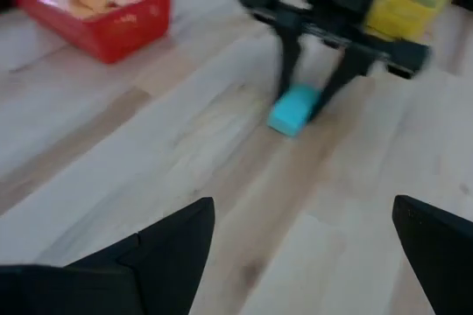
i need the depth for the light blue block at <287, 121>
27.0cm
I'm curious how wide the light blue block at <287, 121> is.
3.3cm
